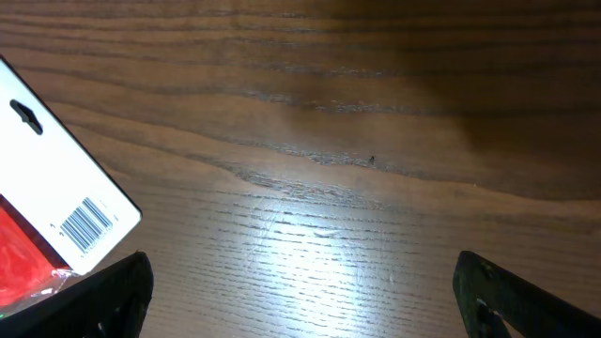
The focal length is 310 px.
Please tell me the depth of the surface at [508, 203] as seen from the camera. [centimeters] It's 13.6 centimeters away.
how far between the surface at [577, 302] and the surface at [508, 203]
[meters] Roughly 0.056 meters in a straight line.
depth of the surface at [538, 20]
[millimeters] Around 118 millimeters.
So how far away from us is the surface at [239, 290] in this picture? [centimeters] 18.4 centimeters or so.
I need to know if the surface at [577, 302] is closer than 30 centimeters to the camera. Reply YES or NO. YES.
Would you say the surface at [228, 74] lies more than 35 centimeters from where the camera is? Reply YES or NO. NO.
